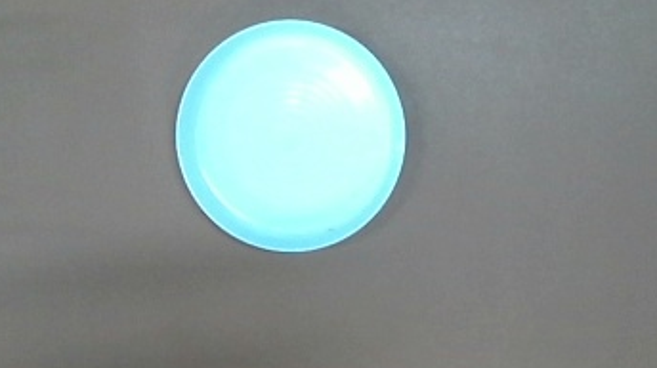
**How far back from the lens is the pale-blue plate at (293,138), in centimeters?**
Roughly 61.0 centimeters.

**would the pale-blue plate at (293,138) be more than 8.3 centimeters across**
Yes.

